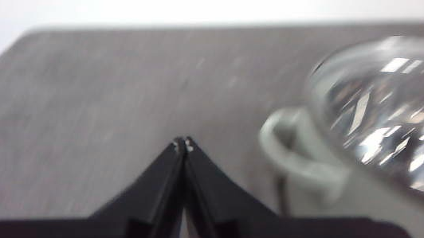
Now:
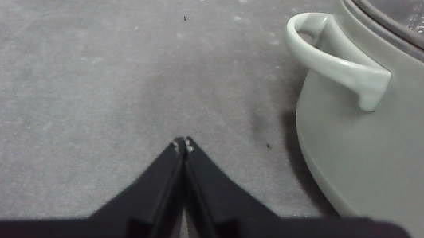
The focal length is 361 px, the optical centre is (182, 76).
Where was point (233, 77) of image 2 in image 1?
[231, 143]
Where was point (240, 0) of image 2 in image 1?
[234, 62]
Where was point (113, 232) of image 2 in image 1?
on the gripper
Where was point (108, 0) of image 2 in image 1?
[115, 70]
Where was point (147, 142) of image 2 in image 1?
hidden
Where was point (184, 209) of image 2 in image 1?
on the gripper
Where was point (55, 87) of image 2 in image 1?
[73, 164]
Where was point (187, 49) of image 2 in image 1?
[188, 117]
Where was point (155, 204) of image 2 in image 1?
on the gripper
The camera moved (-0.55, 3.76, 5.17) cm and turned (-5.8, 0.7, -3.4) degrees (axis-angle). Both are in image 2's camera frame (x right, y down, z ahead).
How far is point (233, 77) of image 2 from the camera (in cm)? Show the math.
Same point in image 1: (231, 143)
Lens distortion: small
Corrected for the turn = (231, 143) rotated by (5.8, -0.7, 3.4) degrees = (223, 108)
Parallax in y = 108 - 77 = 31 px
Pixels from centre = 108 - 76 = 32 px
Depth = (focal length * move down - pixels from centre * move ahead) / parallax = (361 * 3.76 - 32 * 5.17) / 31 = (1357.36 - 165.44) / 31 = 1191.92 / 31 = 38.4 cm
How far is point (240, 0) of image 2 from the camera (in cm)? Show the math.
Same point in image 1: (234, 62)
Lens distortion: small
Corrected for the turn = (234, 62) rotated by (5.8, -0.7, 3.4) degrees = (232, 28)
Parallax in y = 28 - 0 = 28 px
Pixels from centre = 28 - 76 = -48 px
Depth = (focal length * move down - pixels from centre * move ahead) / parallax = (361 * 3.76 - (-48) * 5.17) / 28 = (1357.36 - (-248.16)) / 28 = 1605.52 / 28 = 57.3 cm
